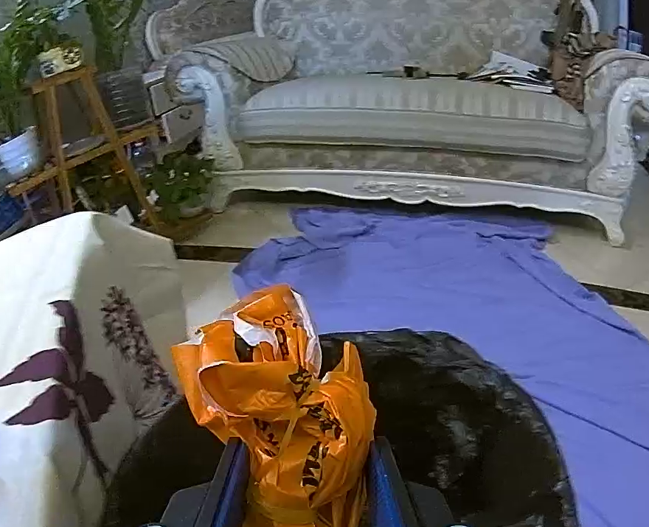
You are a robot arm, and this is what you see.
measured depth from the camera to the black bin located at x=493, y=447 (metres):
0.27
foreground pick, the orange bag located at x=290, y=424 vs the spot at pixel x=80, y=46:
orange bag located at x=290, y=424
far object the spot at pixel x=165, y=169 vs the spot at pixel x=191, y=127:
spot at pixel x=191, y=127
